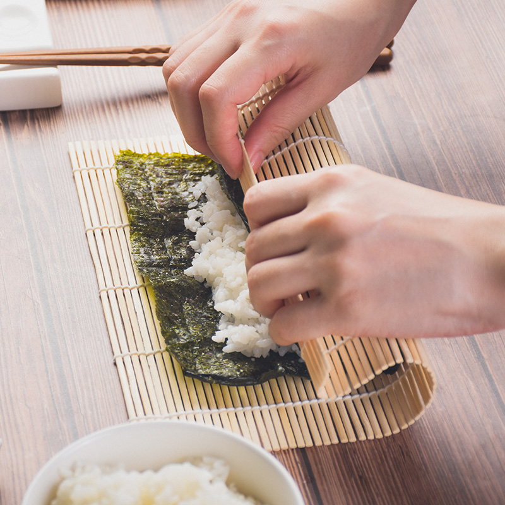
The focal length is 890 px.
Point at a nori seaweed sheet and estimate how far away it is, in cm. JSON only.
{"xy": [175, 255], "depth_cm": 59.1}
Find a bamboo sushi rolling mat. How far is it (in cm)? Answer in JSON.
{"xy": [271, 398], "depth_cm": 54.7}
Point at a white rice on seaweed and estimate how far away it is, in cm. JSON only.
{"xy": [227, 271], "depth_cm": 56.9}
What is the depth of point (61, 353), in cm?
55.0
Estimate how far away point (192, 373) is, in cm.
54.3
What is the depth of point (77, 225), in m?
0.601
